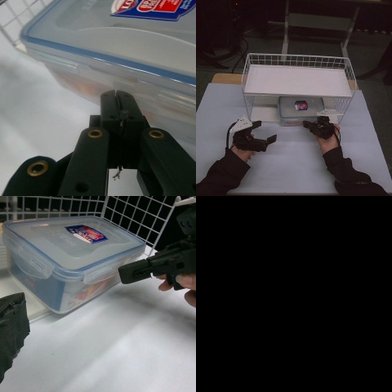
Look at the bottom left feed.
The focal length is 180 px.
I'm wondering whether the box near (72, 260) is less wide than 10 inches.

Yes.

